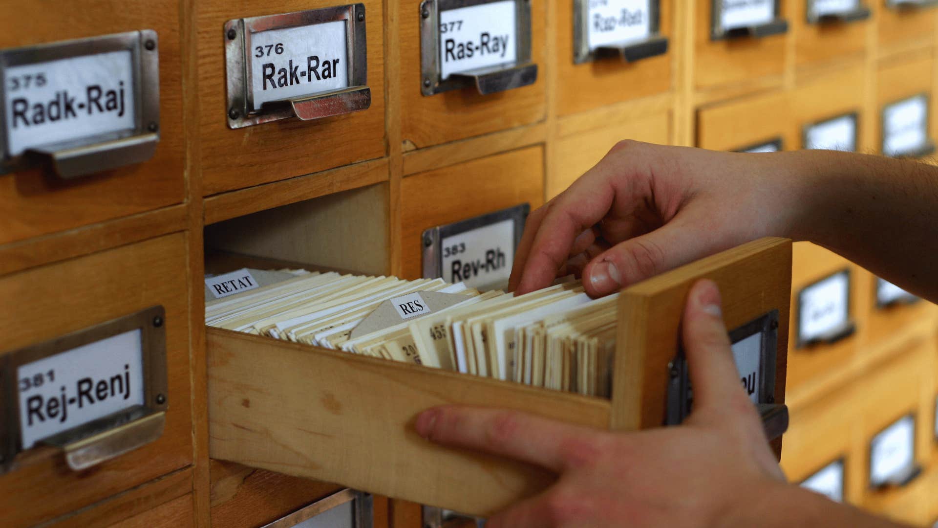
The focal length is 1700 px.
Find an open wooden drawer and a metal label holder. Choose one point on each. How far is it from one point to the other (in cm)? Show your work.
Open wooden drawer: pixel (389, 394), depth ≈ 103.2 cm
Metal label holder: pixel (766, 378), depth ≈ 110.6 cm
Difference across the image ≈ 24.3 cm
Depth difference = 110.6 − 103.2 = 7.4 cm
Distance = √(difference across the image² + depth difference²) = √(24.3² + 7.4²) = 25.4 cm
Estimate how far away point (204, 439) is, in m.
1.124
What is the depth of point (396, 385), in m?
1.027
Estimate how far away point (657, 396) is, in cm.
98.4
